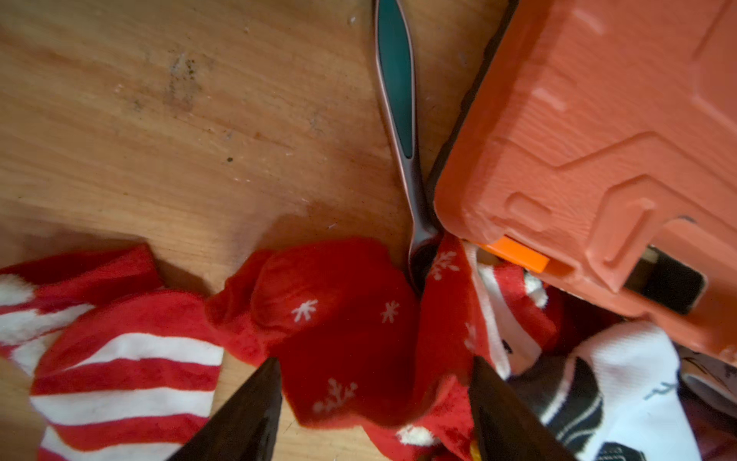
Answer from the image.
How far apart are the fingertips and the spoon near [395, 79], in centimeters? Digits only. 11.9
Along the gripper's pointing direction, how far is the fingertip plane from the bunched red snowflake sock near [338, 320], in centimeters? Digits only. 2.1
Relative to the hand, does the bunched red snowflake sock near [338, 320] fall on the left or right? left
